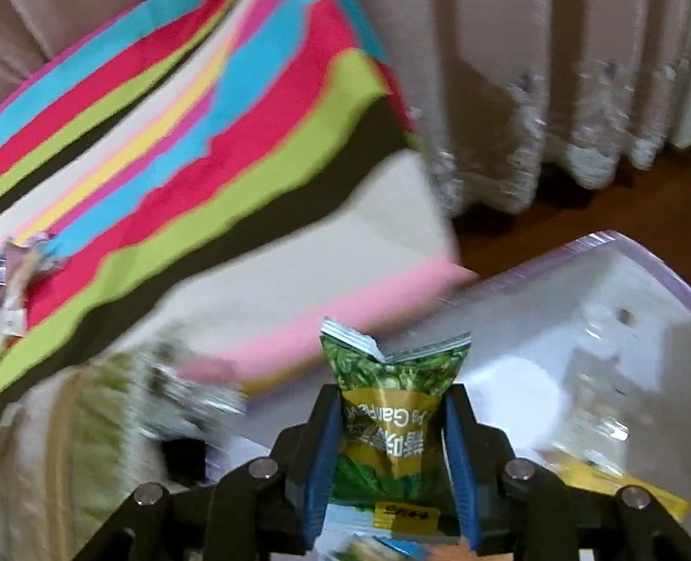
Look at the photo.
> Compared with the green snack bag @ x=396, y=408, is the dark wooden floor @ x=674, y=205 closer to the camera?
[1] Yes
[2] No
[2]
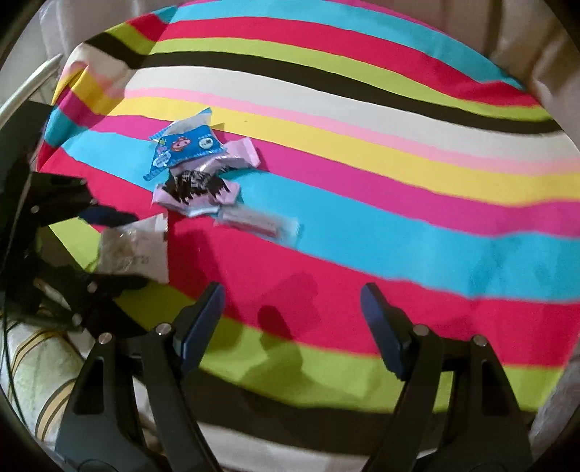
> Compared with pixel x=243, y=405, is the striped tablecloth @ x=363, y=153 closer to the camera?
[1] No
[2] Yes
[1]
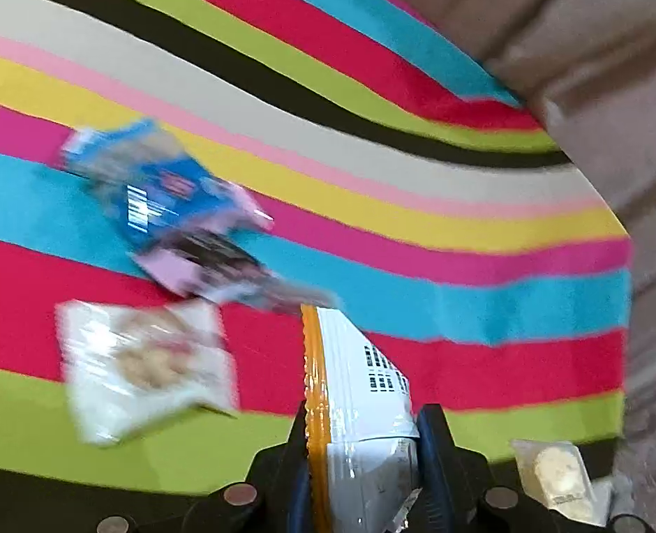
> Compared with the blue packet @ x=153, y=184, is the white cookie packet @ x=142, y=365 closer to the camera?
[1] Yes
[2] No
[1]
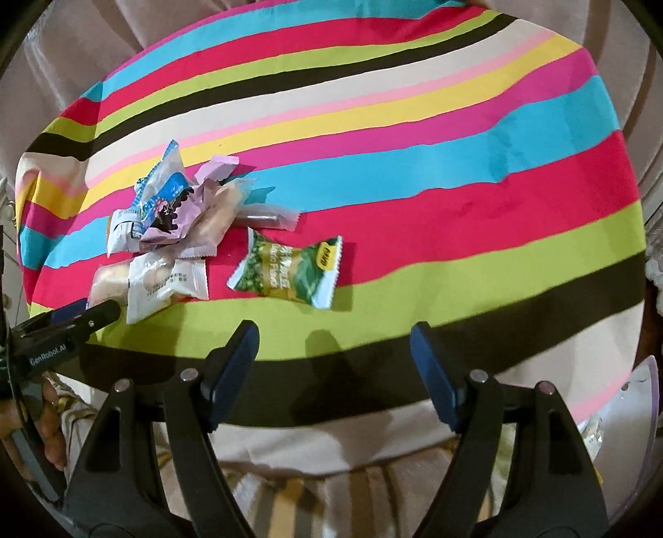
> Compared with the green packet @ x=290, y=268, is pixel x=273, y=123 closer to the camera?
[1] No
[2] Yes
[1]
